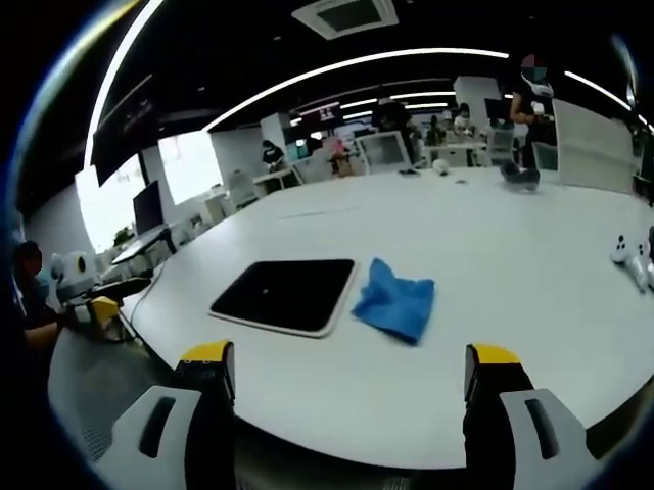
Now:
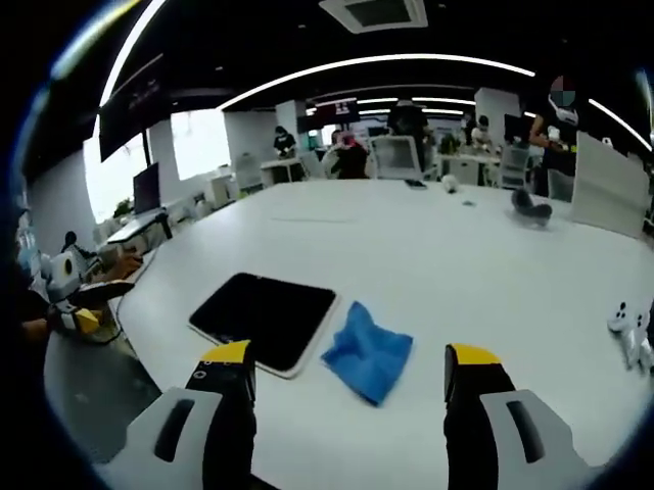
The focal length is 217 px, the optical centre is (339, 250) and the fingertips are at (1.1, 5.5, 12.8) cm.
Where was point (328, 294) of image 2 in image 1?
[347, 263]
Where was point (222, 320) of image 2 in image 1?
[244, 303]
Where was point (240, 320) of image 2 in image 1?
[263, 299]
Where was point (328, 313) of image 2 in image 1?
[350, 279]
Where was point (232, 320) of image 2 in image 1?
[254, 301]
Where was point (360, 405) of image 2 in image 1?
[396, 347]
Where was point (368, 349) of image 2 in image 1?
[395, 295]
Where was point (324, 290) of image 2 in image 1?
[342, 260]
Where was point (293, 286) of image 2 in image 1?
[312, 262]
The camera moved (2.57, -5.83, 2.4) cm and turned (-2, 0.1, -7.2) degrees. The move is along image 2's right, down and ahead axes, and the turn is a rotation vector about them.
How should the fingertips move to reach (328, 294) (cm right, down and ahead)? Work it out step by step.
Match in image 1: (347, 263)
Lens distortion: small
With the camera's turn undone = (347, 263) rotated by (2, -0.1, 7.2) degrees = (345, 256)
Shift in y = 256 - 294 = -38 px
Pixels from centre = 256 - 250 = 6 px
Depth = (focal length * move down - pixels from centre * move ahead) / shift = (217 * (-5.83) - 6 * 2.4) / (-38) = (-1265.11 - 14.4) / (-38) = -1279.51 / (-38) = 33.7 cm
Right of the camera ≈ -1.7 cm
Down from the camera ≈ 7.0 cm
From the fingertips = (right, down, depth) - fingertips = (-1.7, 7.0, 33.7) - (1.1, 5.5, 12.8) = (-2.8, 1.5, 20.9) cm
Between the fingers? no
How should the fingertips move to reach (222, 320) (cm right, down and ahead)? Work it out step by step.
Match in image 1: (244, 303)
Lens distortion: too large to triangulate
Depth ≈ 29.6 cm
Right of the camera ≈ -18.5 cm
Down from the camera ≈ 11.1 cm
From the fingertips = (right, down, depth) - fingertips = (-18.5, 11.1, 29.6) - (1.1, 5.5, 12.8) = (-19.6, 5.6, 16.8) cm
Between the fingers? no
